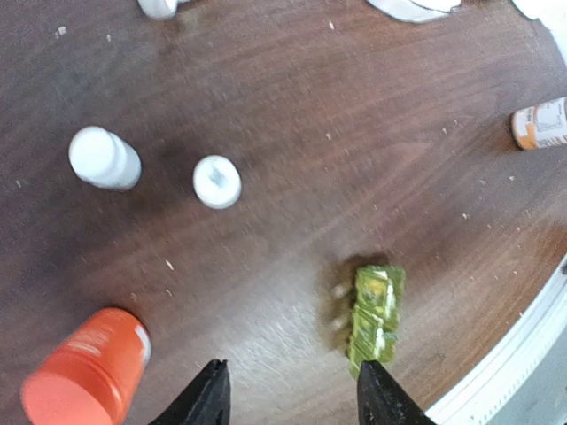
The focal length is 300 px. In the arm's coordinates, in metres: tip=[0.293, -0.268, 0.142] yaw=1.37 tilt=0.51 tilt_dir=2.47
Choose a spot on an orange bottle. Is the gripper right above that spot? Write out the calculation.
Orange bottle: pixel (85, 384)
Going straight down, the gripper lands at: (252, 293)
Offset right in the image ≈ -0.092 m
Offset up in the image ≈ -0.024 m
Image right, in the arm's axes = (cos(yaw), sin(yaw)) = (cos(1.37), sin(1.37)) = (0.199, 0.980)
Image up, in the arm's axes = (-sin(yaw), cos(yaw)) = (-0.980, 0.199)
Move = offset right × image right + offset up × image up = -0.092 × (0.199, 0.980) + (-0.024) × (-0.980, 0.199) = (0.005, -0.095) m
Target = tip + move = (0.293, -0.268) + (0.005, -0.095) = (0.298, -0.363) m
Length of the move = √(0.005² + (-0.095)²) = 0.095 m
Lined up (within 0.02 m)? 0.095 ≥ 0.02, so no
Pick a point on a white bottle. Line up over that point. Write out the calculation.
White bottle: pixel (103, 159)
Going straight down, the gripper lands at: (252, 293)
Offset right in the image ≈ -0.094 m
Offset up in the image ≈ 0.088 m
Image right, in the arm's axes = (cos(yaw), sin(yaw)) = (cos(1.37), sin(1.37)) = (0.199, 0.980)
Image up, in the arm's axes = (-sin(yaw), cos(yaw)) = (-0.980, 0.199)
Move = offset right × image right + offset up × image up = -0.094 × (0.199, 0.980) + 0.088 × (-0.980, 0.199) = (-0.105, -0.075) m
Target = tip + move = (0.293, -0.268) + (-0.105, -0.075) = (0.188, -0.343) m
Length of the move = √((-0.105)² + (-0.075)²) = 0.129 m
Lined up before the move (within 0.02 m)? 0.129 ≥ 0.02, so no
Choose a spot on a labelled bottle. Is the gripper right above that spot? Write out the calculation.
Labelled bottle: pixel (538, 126)
Going straight down, the gripper lands at: (252, 293)
Offset right in the image ≈ 0.316 m
Offset up in the image ≈ 0.171 m
Image right, in the arm's axes = (cos(yaw), sin(yaw)) = (cos(1.37), sin(1.37)) = (0.199, 0.980)
Image up, in the arm's axes = (-sin(yaw), cos(yaw)) = (-0.980, 0.199)
Move = offset right × image right + offset up × image up = 0.316 × (0.199, 0.980) + 0.171 × (-0.980, 0.199) = (-0.105, 0.344) m
Target = tip + move = (0.293, -0.268) + (-0.105, 0.344) = (0.188, 0.076) m
Length of the move = √((-0.105)² + 0.344²) = 0.360 m
Lined up (within 0.02 m)? 0.360 ≥ 0.02, so no
